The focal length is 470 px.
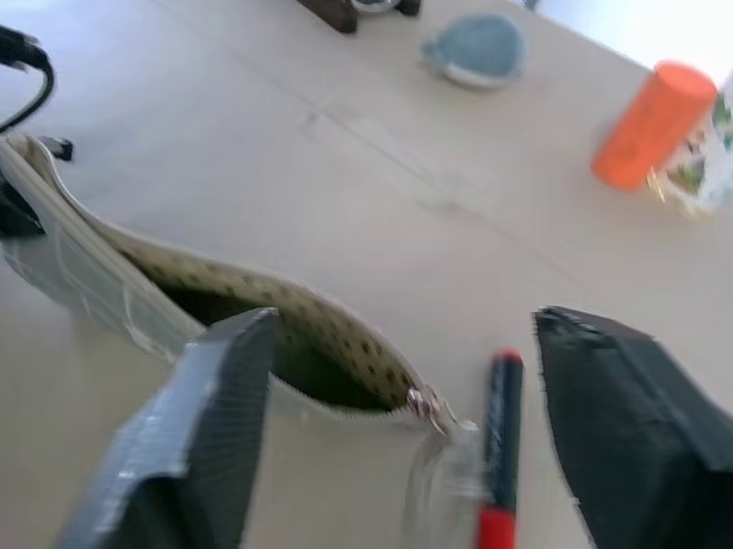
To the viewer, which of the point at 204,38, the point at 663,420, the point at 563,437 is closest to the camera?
the point at 663,420

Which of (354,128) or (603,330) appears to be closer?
(603,330)

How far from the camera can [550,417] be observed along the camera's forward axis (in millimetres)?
93

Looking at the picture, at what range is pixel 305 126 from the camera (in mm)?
410

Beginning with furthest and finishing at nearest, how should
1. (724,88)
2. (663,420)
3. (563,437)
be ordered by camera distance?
(724,88) > (563,437) > (663,420)

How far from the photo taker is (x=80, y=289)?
0.202 m

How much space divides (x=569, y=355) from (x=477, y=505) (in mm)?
184

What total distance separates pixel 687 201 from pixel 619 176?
62 mm

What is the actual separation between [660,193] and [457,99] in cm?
21.3

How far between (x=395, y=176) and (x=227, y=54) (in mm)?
225

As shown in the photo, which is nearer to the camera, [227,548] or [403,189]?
[227,548]

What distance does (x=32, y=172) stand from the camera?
179 mm

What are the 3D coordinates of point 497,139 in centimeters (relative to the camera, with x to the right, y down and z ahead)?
(12.5, -12.9, 44.6)

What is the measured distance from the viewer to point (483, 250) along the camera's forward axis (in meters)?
0.353

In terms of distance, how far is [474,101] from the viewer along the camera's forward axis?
0.482 metres

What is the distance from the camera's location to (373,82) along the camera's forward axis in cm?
47.3

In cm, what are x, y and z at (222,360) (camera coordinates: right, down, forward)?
(-2.3, 1.4, 7.2)

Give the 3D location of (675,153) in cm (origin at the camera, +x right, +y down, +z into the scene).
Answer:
(26.6, -10.5, 40.0)

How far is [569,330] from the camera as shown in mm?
88

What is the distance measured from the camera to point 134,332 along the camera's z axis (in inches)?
7.99

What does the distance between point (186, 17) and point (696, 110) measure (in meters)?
0.491

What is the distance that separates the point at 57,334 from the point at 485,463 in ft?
0.814
